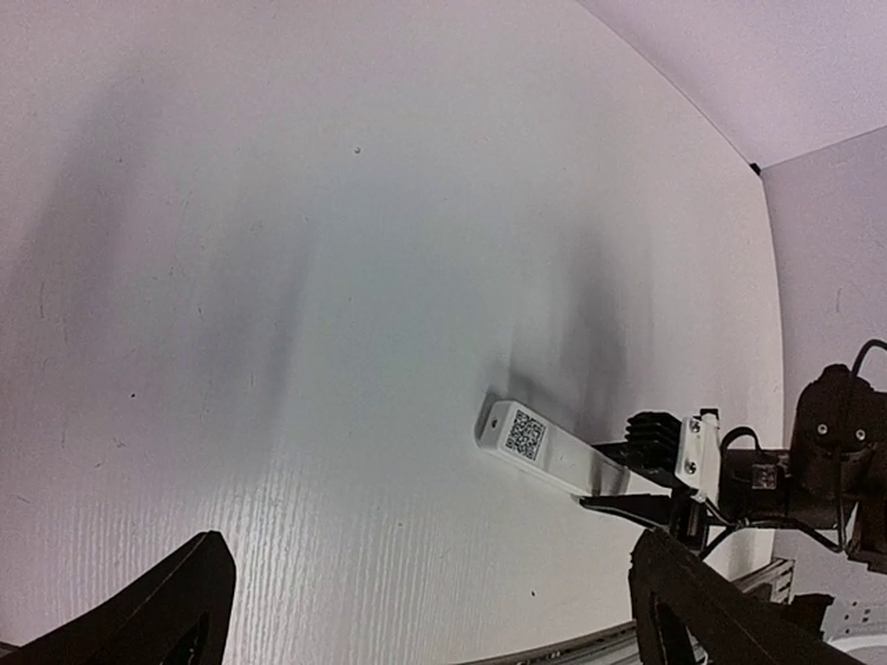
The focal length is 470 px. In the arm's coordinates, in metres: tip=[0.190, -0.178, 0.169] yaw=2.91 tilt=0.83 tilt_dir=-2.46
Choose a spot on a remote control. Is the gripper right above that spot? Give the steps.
Remote control: pixel (546, 450)
Where the gripper would land: (252, 470)
Error right in the picture ≈ 0.190 m
Error up in the picture ≈ 0.006 m
Picture right, in the arm's axes = (cos(yaw), sin(yaw)) = (cos(2.91), sin(2.91)) = (-0.973, 0.230)
Picture up, in the arm's axes = (-sin(yaw), cos(yaw)) = (-0.230, -0.973)
Move = error right × picture right + error up × picture up = 0.190 × (-0.973, 0.230) + 0.006 × (-0.230, -0.973) = (-0.186, 0.038) m
New position = tip + move = (0.190, -0.178) + (-0.186, 0.038) = (0.004, -0.140) m
Distance to move = √((-0.186)² + 0.038²) = 0.190 m
Lined up (within 0.02 m)? 0.190 ≥ 0.02, so no
